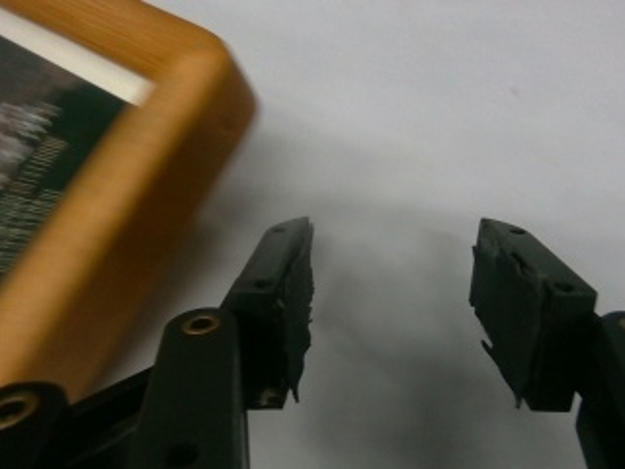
Input: how far away is the spot at (188, 112) from the spot at (352, 28)
In centimetres, please.
Output: ~12 centimeters
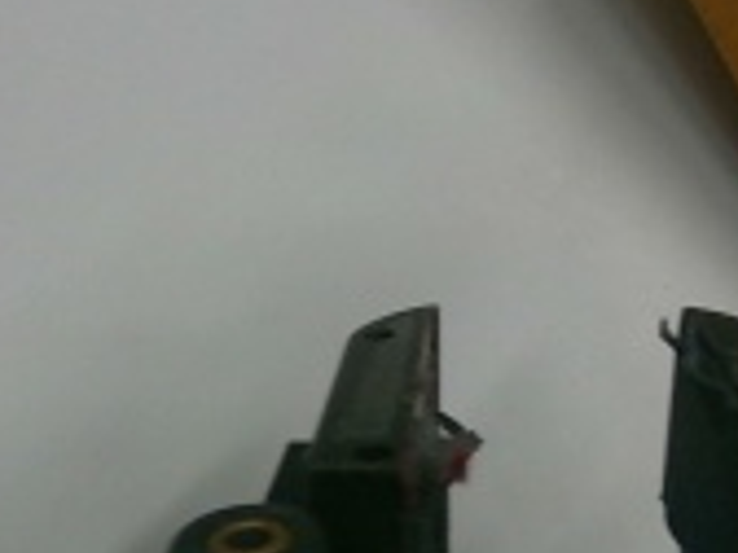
Input: how far away is the spot at (265, 182) from the spot at (239, 498)
In centimetres, please.
Output: ~7 centimeters
